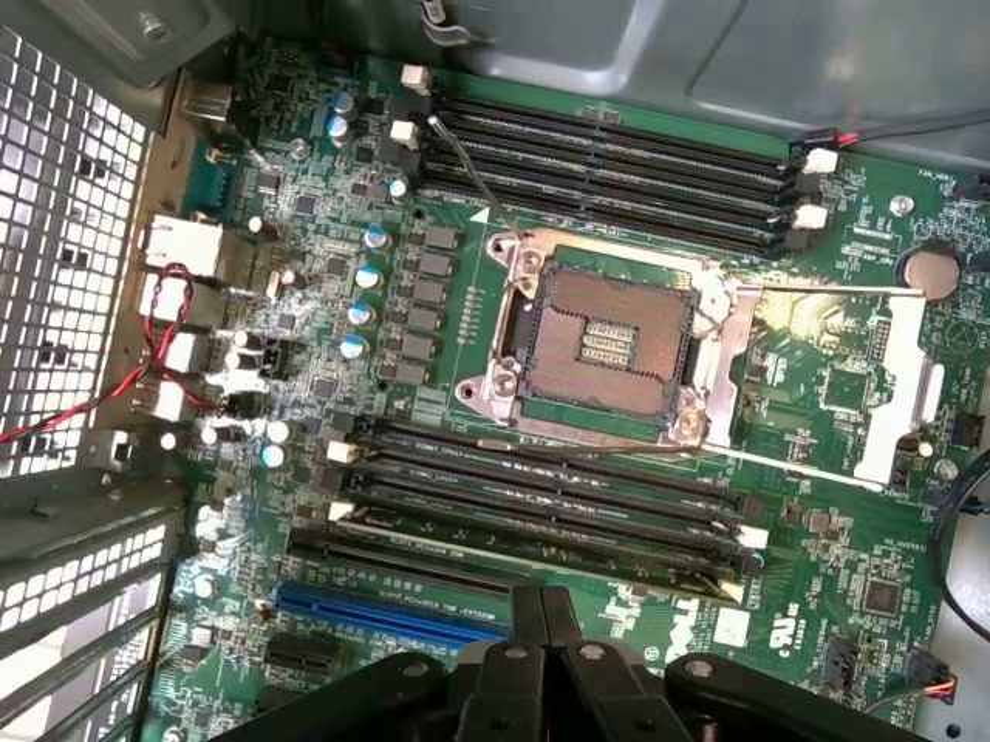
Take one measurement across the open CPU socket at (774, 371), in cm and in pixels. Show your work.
Real size ≈ 14.0 cm
Edges: (497, 325), (938, 399)
Apparent size = √((938 - 497)² + (399 - 325)²) = 447 px
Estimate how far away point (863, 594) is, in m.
0.228
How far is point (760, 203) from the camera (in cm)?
22.8
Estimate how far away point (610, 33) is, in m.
0.197
